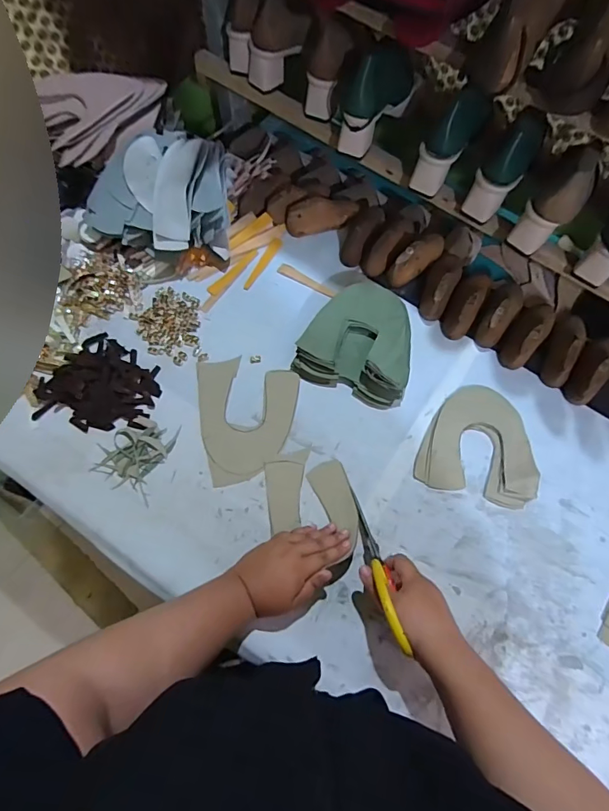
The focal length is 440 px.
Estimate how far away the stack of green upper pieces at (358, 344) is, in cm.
68.8
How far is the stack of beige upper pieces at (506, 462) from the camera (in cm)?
64.9
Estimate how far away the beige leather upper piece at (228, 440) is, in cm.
65.7
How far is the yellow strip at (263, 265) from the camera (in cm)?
76.8
